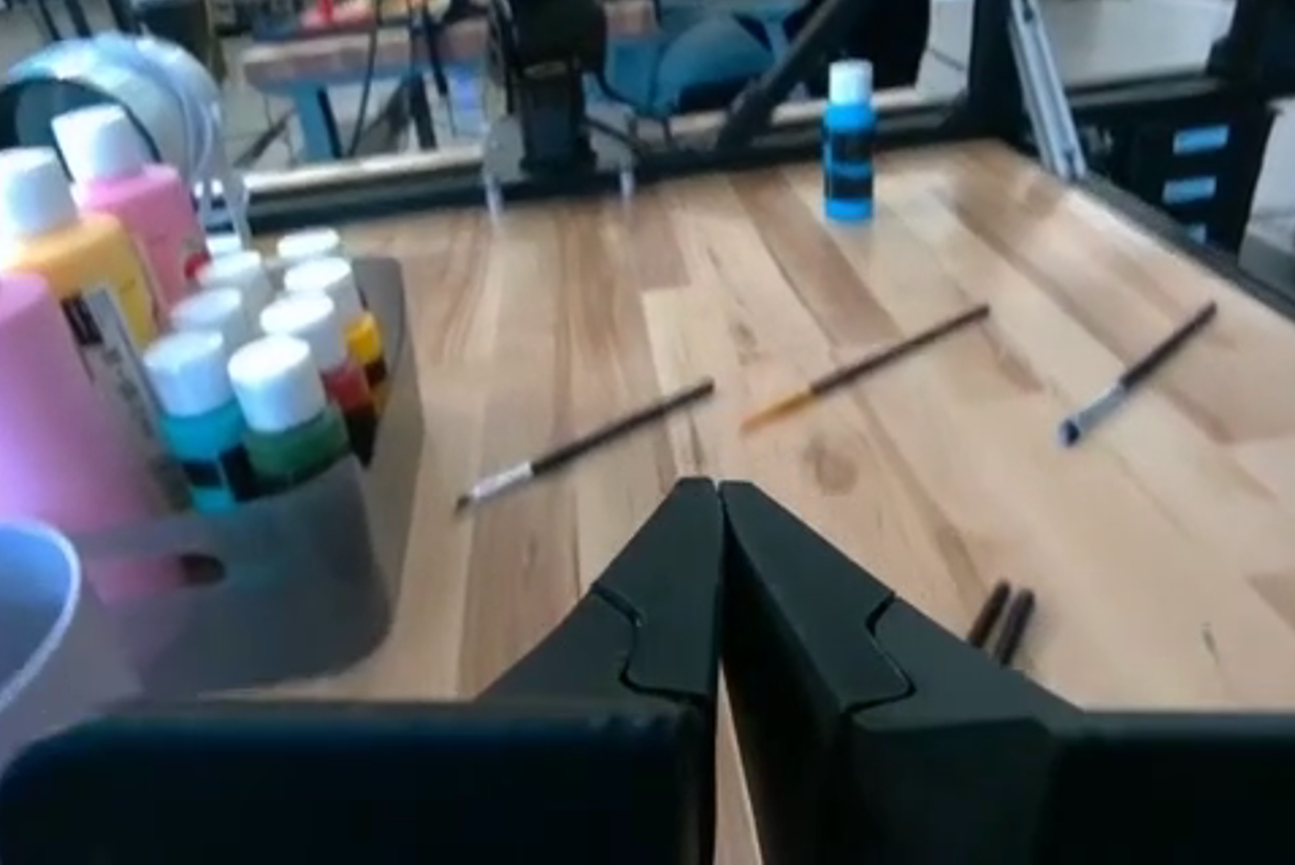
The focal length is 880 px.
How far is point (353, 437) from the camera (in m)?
0.33
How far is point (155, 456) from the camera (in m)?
0.33
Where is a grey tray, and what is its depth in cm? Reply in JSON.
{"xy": [291, 619], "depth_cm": 28.6}
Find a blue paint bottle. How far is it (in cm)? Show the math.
Position in the image: (852, 117)
Edge pixels: (849, 61), (849, 220)
Apparent span = 220 − 61 = 159 px
True span ≈ 10.5 cm
Distance = focal length × true span ÷ apparent span = 880 × 10.5 ÷ 159 = 58.1 cm
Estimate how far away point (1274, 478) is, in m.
0.34
